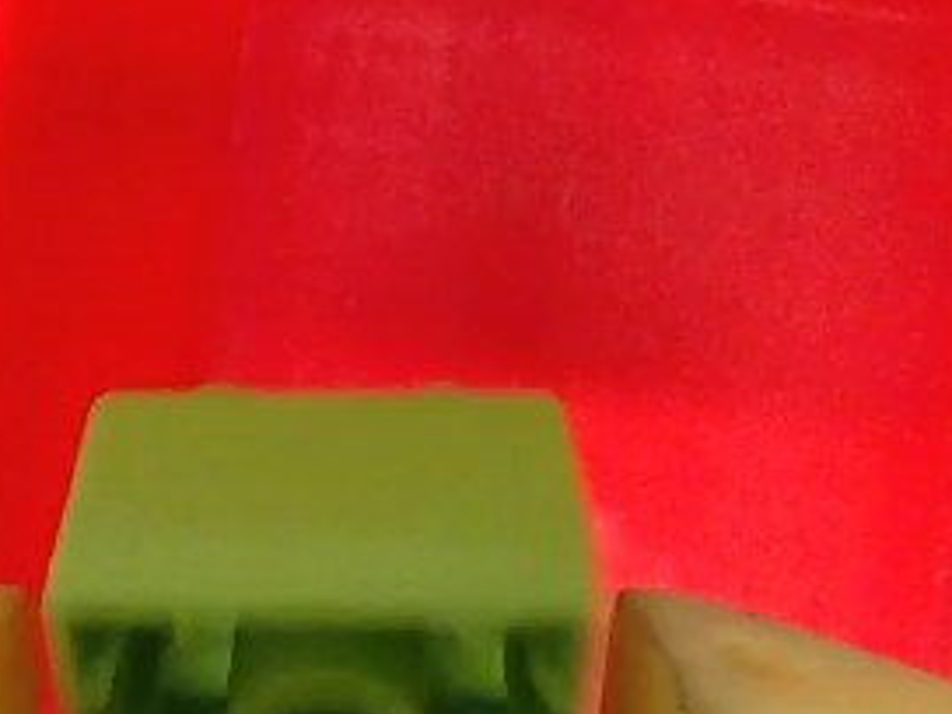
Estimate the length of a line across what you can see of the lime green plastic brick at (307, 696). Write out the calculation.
Physical size ~ 3.1 cm
Endpoints: (64, 696), (582, 696)
Apparent size = 582 - 64 = 518 px
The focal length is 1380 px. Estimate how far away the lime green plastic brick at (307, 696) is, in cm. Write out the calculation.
Distance = focal length * physical size / apparent size = 1380 * 3.1 / 518 = 8.3 cm
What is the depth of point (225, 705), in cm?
8.5
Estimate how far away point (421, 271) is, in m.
0.17
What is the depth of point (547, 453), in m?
0.09
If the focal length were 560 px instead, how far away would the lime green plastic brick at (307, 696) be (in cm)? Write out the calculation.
Distance = focal length * physical size / apparent size = 560 * 3.1 / 518 = 3.4 cm
